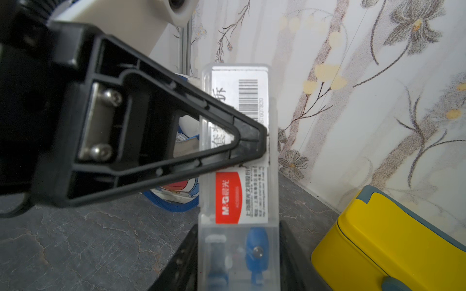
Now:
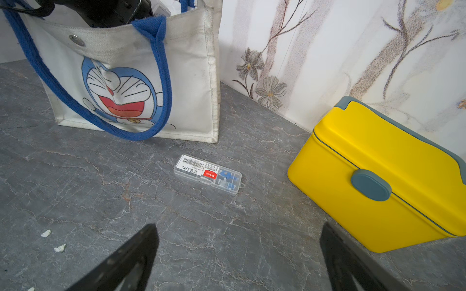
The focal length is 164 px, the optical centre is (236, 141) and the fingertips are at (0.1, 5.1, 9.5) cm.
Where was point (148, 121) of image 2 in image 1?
[186, 193]
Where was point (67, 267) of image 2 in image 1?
out of view
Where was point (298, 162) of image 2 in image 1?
[322, 251]
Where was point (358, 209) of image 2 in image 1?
out of view
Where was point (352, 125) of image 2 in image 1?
[376, 223]
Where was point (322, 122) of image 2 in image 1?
[345, 216]
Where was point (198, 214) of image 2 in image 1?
out of view
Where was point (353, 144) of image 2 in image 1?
[380, 248]
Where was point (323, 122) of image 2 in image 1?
[346, 216]
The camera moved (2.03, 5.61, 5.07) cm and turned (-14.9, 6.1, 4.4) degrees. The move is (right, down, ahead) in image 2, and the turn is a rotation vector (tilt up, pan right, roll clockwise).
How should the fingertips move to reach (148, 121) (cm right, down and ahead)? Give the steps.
In image 1: (186, 193)
Lens distortion: small, but non-square pixels can throw off triangulation
Depth ~ 28.4 cm
Right of the camera ~ -15.2 cm
Down from the camera ~ -3.3 cm
Offset = (right, down, depth) - fingertips = (-15.2, -3.3, 28.4) - (0.1, 5.1, 9.5) = (-15.3, -8.4, 18.9) cm
Between the fingers? no
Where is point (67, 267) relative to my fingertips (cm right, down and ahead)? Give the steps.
In image 1: out of view, so can't triangulate
Depth ~ 20.3 cm
Right of the camera ~ -21.0 cm
Down from the camera ~ 14.6 cm
Offset = (right, down, depth) - fingertips = (-21.0, 14.6, 20.3) - (0.1, 5.1, 9.5) = (-21.1, 9.5, 10.8) cm
Between the fingers? no
